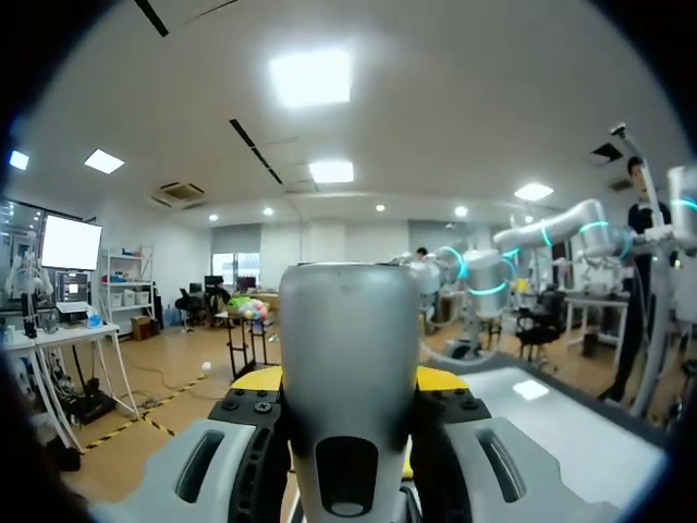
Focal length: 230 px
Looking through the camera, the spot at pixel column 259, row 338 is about 137.1 inches away.
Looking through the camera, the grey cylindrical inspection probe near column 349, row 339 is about 2.6 inches away.
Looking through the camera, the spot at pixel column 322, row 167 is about 117.6 inches away.
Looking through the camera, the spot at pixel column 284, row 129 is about 80.8 inches away.
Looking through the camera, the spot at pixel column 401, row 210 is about 182.2 inches away.
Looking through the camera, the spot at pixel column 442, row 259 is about 22.1 inches away.
